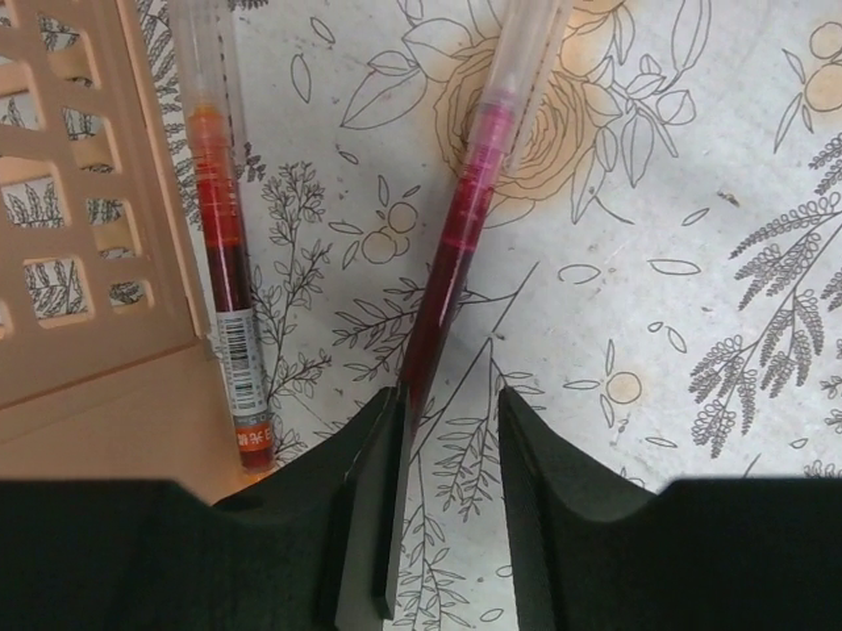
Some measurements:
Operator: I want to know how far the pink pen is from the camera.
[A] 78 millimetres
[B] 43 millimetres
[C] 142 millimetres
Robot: [C]
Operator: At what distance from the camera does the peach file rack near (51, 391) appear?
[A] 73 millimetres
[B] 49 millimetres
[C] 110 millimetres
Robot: [C]
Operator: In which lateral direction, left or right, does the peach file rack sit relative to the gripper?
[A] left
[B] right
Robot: [A]
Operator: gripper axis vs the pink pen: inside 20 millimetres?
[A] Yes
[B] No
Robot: [B]
